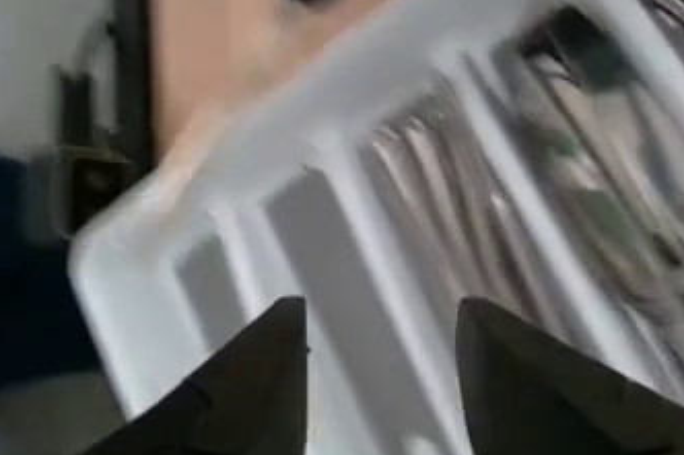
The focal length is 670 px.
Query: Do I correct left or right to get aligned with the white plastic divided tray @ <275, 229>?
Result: left
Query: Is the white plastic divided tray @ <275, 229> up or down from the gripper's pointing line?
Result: down
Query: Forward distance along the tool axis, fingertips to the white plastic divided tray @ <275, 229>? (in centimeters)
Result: 18.8
